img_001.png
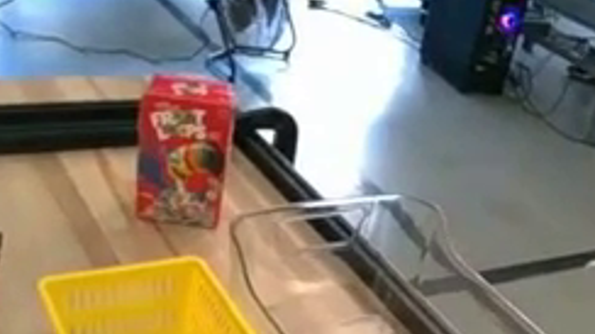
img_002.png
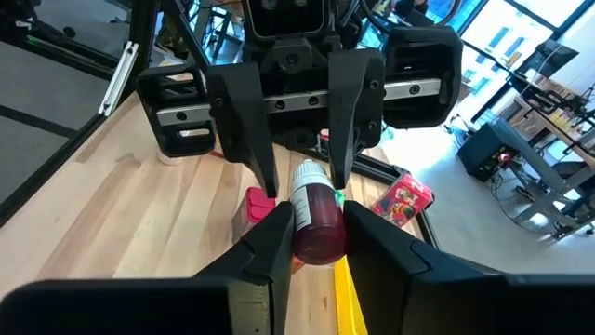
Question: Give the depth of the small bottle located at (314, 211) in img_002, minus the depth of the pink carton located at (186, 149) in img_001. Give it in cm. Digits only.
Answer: -56.6

